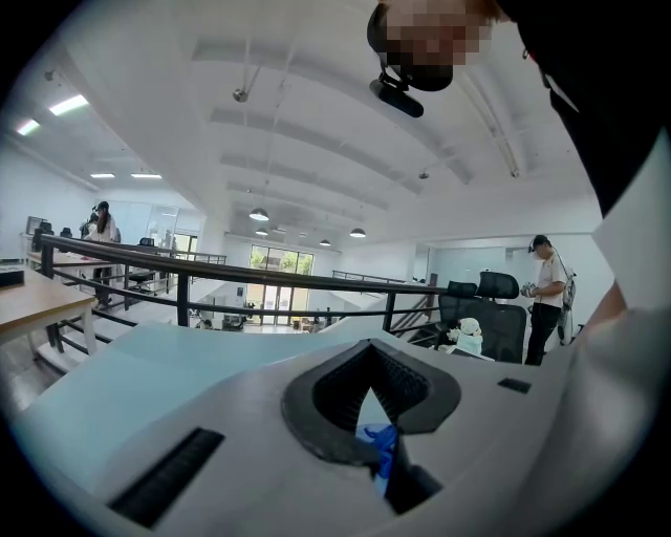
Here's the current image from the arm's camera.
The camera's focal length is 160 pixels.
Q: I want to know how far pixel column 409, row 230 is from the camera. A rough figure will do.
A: 460 cm.
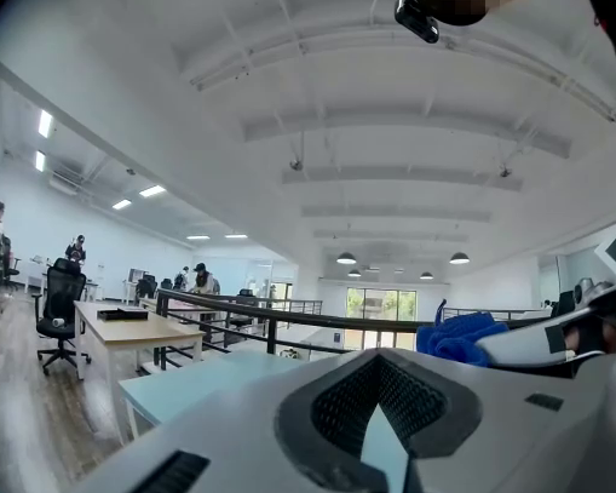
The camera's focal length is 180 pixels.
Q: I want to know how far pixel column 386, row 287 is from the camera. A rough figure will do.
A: 605 cm.
